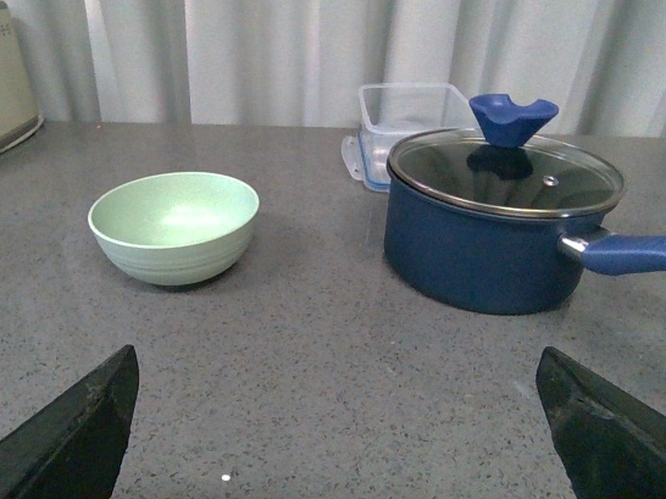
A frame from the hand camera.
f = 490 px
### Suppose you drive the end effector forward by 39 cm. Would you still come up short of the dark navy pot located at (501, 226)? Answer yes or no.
No.

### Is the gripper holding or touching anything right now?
No, nothing

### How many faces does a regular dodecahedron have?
A regular dodecahedron has twelve faces, each a regular pentagon.

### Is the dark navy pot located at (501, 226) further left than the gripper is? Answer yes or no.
No.

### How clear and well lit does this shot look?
The scene is evenly lit and reasonably sharp, with soft, muted colours.

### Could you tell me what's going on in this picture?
A pale green bowl and a dark blue lidded pot sit on a speckled grey surface, with a clear plastic container and a pale curtain behind them and two dark gripper fingers in the foreground.

